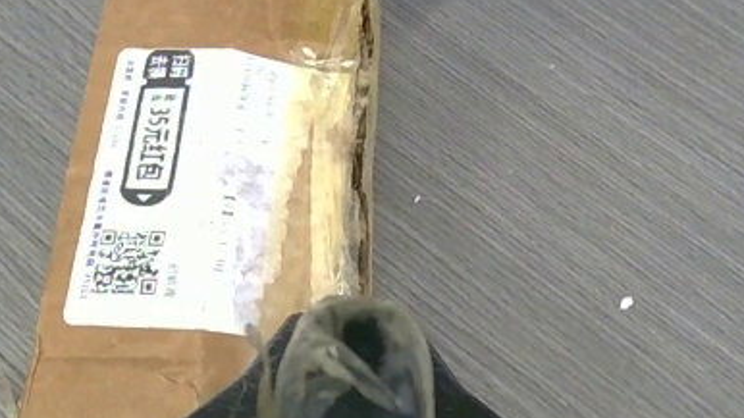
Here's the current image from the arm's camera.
Question: Could you tell me whether the white label at column 174, row 243 would fit into a gap 4.2 in wide?
Answer: yes

Question: From the camera, how far is the box at column 216, row 214 in inches? Just the number.
Answer: 7.1

Question: From the camera, how far is the white label at column 174, row 243 in inches? Just the number.
Answer: 7.0

